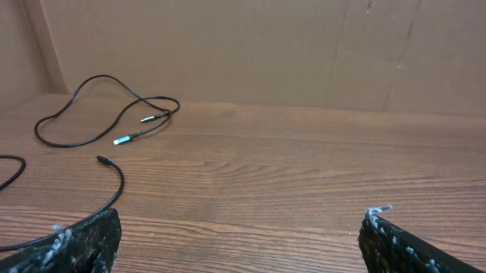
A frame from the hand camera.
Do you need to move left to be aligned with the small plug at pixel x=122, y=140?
Yes
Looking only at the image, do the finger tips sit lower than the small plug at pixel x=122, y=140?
Yes.
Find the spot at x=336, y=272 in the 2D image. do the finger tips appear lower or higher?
Higher.
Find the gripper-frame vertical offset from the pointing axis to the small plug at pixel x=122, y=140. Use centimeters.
12.9 cm down.
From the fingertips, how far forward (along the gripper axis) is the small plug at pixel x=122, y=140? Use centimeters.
32.5 cm forward.
